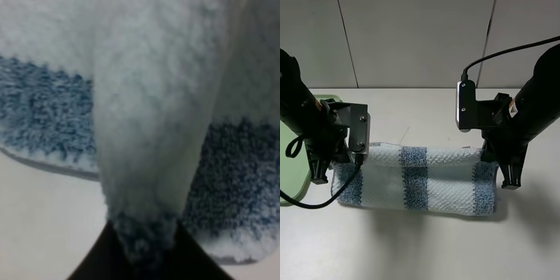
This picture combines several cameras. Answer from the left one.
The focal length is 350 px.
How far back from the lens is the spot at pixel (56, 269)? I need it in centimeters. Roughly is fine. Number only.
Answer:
22
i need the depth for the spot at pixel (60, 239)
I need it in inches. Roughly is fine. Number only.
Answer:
8
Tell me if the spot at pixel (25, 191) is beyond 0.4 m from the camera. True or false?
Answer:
false
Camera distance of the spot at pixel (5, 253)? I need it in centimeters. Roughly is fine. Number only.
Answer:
22
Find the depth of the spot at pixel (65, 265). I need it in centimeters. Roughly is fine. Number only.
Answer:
21
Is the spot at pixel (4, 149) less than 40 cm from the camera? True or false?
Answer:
true
